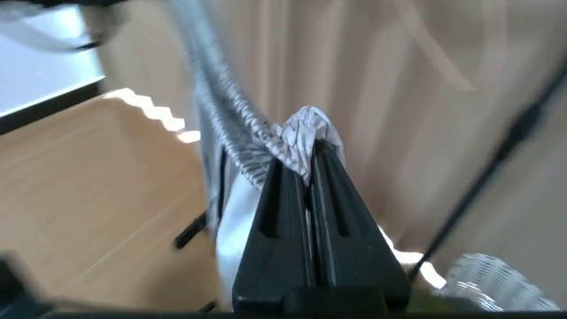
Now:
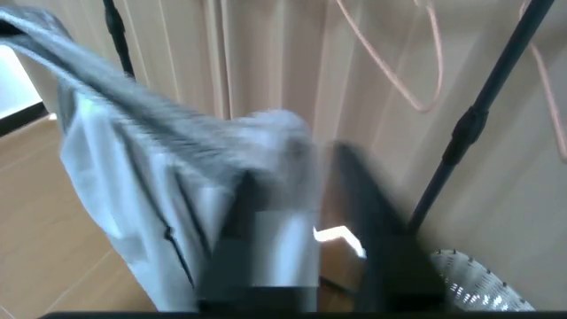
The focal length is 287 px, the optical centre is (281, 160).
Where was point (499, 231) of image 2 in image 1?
[540, 247]
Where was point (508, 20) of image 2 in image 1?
out of view
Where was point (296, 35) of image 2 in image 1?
[349, 31]
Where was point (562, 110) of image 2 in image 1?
out of view
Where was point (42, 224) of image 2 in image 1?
[91, 193]
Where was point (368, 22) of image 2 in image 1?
[423, 21]
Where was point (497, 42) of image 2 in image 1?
[561, 47]
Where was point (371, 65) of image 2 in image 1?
[422, 64]
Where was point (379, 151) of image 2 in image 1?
[420, 151]
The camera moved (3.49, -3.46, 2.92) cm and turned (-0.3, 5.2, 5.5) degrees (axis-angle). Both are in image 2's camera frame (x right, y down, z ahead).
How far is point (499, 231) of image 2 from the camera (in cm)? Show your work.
Same point in image 1: (540, 247)
Lens distortion: too large to triangulate
Depth by eye ≈ 79.0 cm
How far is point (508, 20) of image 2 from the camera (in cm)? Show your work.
Same point in image 1: out of view, so can't triangulate
Depth by eye ≈ 48.6 cm
